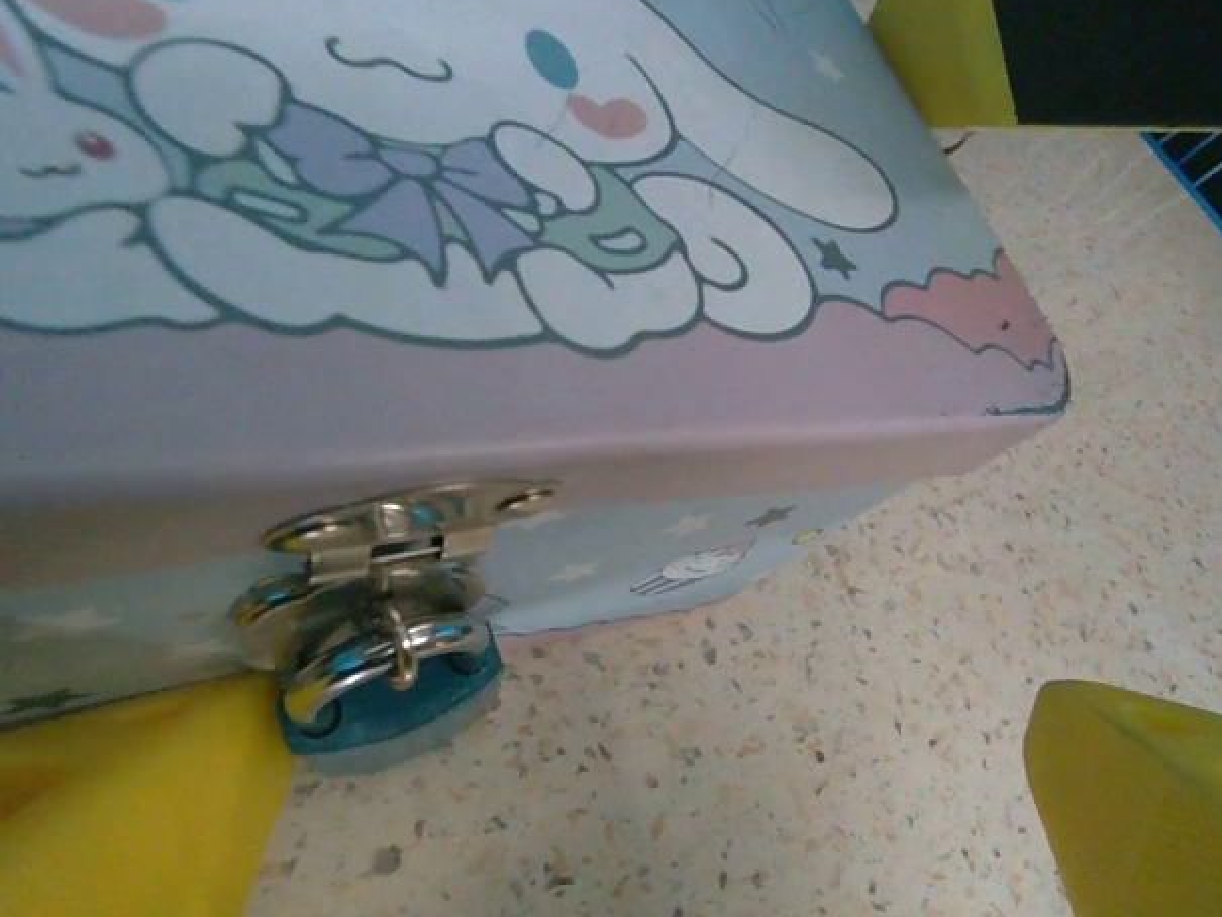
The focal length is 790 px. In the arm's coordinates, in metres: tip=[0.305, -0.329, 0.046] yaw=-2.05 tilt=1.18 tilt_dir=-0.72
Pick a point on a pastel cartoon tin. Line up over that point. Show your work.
Pastel cartoon tin: at (507, 190)
Going straight down, the gripper lands at: (542, 778)
Error right in the picture ≈ -0.038 m
Error up in the picture ≈ 0.028 m
Picture right, in the arm's axes = (cos(yaw), sin(yaw)) = (cos(-2.05), sin(-2.05)) = (-0.461, -0.887)
Picture up, in the arm's axes = (-sin(yaw), cos(yaw)) = (0.887, -0.461)
Move = error right × picture right + error up × picture up = -0.038 × (-0.461, -0.887) + 0.028 × (0.887, -0.461) = (0.042, 0.021) m
Target = tip + move = (0.305, -0.329) + (0.042, 0.021) = (0.347, -0.308) m
Distance to move = √(0.042² + 0.021²) = 0.047 m
Already lined up (within 0.02 m)? 0.047 ≥ 0.02, so no
